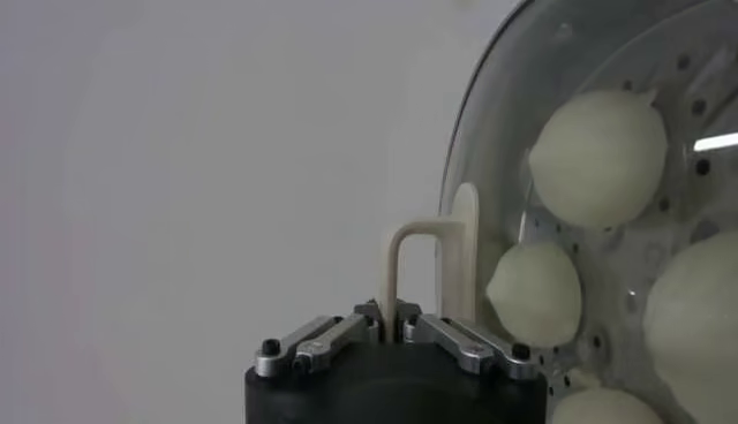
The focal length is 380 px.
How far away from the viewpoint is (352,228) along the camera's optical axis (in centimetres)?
50.4

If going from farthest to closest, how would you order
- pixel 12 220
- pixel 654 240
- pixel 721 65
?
pixel 12 220 → pixel 654 240 → pixel 721 65

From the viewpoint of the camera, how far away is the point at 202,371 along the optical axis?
1.624 ft

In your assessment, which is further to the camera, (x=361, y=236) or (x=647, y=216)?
(x=361, y=236)

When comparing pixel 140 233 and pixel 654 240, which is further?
pixel 140 233

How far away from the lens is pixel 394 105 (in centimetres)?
49.8

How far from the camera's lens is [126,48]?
467 mm

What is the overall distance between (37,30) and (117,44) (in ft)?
0.30

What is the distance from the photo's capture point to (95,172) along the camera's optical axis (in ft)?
1.58

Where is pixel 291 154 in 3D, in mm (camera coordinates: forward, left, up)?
(495, 104, 77)

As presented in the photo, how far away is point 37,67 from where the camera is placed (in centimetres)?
46.1

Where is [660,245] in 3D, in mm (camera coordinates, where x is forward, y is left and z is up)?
(200, -154, -17)

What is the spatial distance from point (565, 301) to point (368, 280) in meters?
0.29

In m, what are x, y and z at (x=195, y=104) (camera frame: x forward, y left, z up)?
(0.482, 0.224, 0.140)

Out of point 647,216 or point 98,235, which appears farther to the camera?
point 98,235

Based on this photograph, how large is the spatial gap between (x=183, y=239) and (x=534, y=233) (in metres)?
0.42

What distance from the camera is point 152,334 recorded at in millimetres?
492

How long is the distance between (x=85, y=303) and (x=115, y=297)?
0.04 metres

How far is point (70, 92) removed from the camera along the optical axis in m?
0.47

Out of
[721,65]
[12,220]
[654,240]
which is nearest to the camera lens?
[721,65]

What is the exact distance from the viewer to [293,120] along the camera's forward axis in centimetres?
49.2

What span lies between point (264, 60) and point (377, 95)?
15.0 cm

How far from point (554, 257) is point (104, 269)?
525mm
